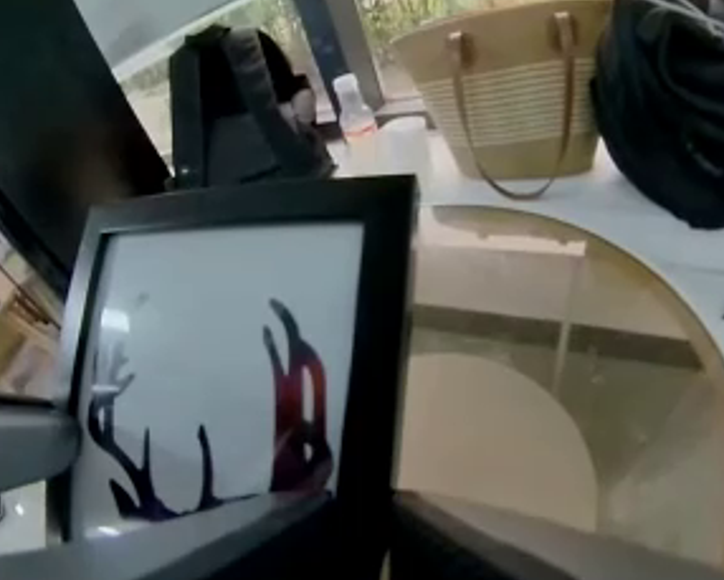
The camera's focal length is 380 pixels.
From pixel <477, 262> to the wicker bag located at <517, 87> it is 0.260 m.
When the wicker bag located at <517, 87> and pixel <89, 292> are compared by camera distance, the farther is the wicker bag located at <517, 87>.
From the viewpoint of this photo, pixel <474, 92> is 0.513 m away.
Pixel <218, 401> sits 0.123 m from the camera.
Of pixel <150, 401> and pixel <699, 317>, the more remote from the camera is pixel <699, 317>.
